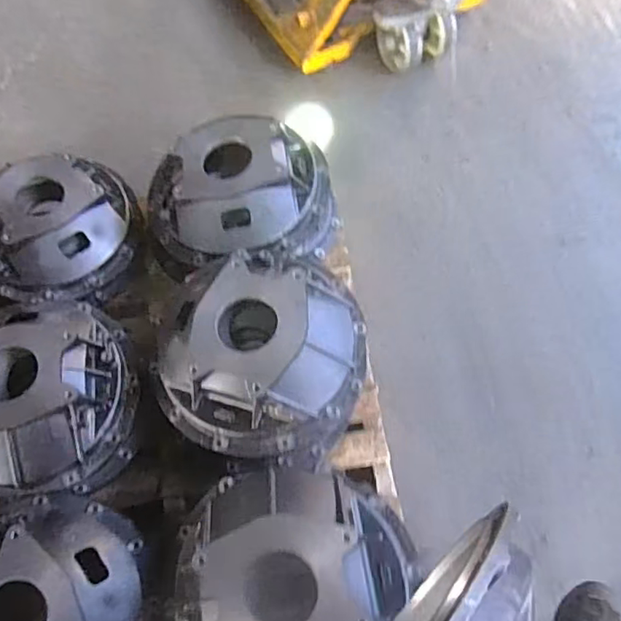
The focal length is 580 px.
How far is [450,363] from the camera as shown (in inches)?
59.54

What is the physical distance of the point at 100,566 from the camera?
3.183ft

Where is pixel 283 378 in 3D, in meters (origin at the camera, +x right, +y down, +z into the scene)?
(-0.050, 0.127, 1.067)

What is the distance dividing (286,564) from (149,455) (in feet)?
1.69

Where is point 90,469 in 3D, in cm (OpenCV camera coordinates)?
(-43.8, 31.6, 110.6)

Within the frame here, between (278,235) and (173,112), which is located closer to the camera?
(278,235)

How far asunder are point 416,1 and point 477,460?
1.36 meters

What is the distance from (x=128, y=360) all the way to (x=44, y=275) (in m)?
0.34

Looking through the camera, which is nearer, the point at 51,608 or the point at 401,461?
the point at 51,608

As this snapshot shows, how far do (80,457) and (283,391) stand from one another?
418 millimetres

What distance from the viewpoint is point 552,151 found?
6.131 ft

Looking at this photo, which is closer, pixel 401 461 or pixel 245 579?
pixel 245 579

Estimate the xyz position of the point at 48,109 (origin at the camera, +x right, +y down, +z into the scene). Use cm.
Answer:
(-86.8, -66.0, 192.4)

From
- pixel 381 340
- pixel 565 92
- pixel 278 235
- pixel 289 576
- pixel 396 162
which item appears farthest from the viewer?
pixel 565 92

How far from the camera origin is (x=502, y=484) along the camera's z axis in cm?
136.6

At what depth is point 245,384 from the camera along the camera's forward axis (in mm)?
1064

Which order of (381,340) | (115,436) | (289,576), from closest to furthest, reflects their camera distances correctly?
(289,576), (115,436), (381,340)

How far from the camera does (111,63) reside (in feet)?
6.67

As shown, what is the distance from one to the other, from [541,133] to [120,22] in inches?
59.07

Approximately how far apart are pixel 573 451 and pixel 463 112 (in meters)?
1.09

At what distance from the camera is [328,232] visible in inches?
59.85

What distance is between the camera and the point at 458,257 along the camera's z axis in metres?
1.63

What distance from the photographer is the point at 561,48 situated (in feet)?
6.94
